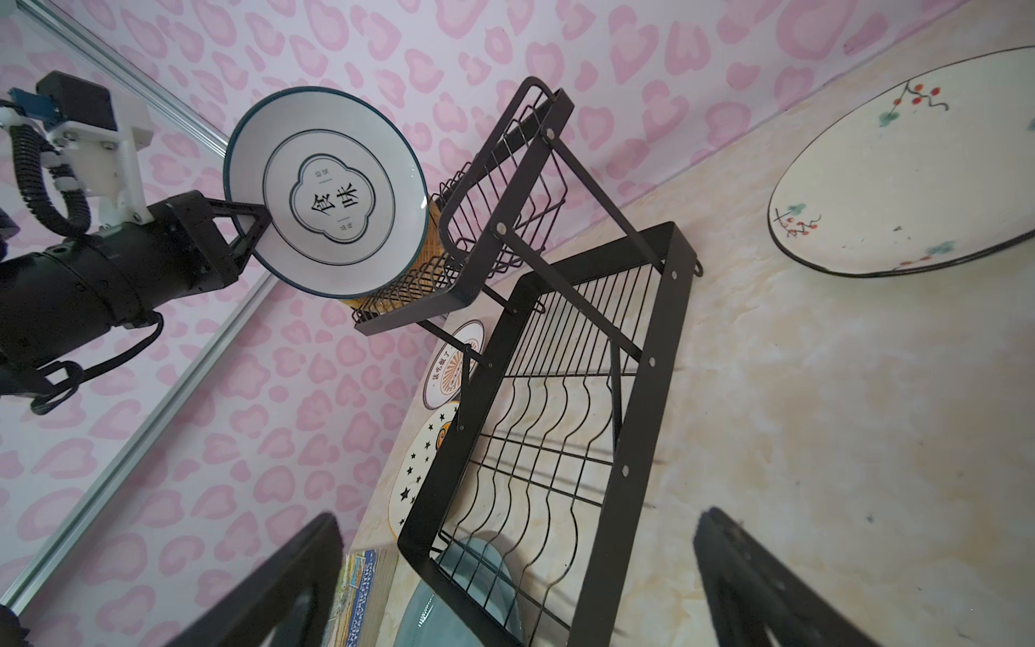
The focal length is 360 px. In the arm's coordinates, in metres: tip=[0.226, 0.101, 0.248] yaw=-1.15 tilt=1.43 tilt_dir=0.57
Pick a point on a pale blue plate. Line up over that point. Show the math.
Pale blue plate: pixel (429, 627)
Going straight down, the gripper lands: below the picture
Gap right in the picture ≈ -0.375 m
Gap up in the picture ≈ 0.081 m
Picture right, in the arm's axes = (cos(yaw), sin(yaw)) = (cos(-1.15), sin(-1.15)) = (0.408, -0.913)
Picture up, in the arm's axes = (-sin(yaw), cos(yaw)) = (0.913, 0.408)
Move = gap right × picture right + gap up × picture up = -0.375 × (0.408, -0.913) + 0.081 × (0.913, 0.408) = (-0.079, 0.375) m
Goal = tip + move = (0.226, 0.101) + (-0.079, 0.375) = (0.147, 0.476) m
Distance to move = √((-0.079)² + 0.375²) = 0.383 m
Lined up to begin with (within 0.02 m)? 0.383 ≥ 0.02, so no
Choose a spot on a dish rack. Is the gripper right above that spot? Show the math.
Dish rack: pixel (540, 468)
Going straight down, the gripper lands: below the picture
Gap right in the picture ≈ -0.194 m
Gap up in the picture ≈ 0.198 m
Picture right, in the arm's axes = (cos(yaw), sin(yaw)) = (cos(-1.15), sin(-1.15)) = (0.408, -0.913)
Picture up, in the arm's axes = (-sin(yaw), cos(yaw)) = (0.913, 0.408)
Move = gap right × picture right + gap up × picture up = -0.194 × (0.408, -0.913) + 0.198 × (0.913, 0.408) = (0.102, 0.258) m
Goal = tip + move = (0.226, 0.101) + (0.102, 0.258) = (0.328, 0.359) m
Distance to move = √(0.102² + 0.258²) = 0.277 m
Lined up (within 0.02 m)? 0.277 ≥ 0.02, so no
